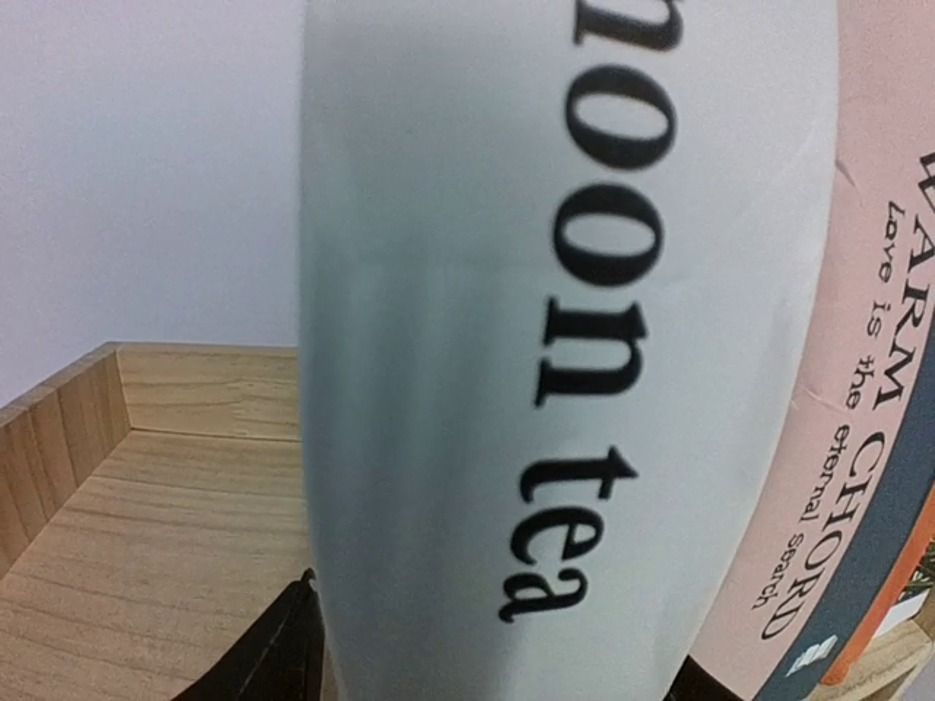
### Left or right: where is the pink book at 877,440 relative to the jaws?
right

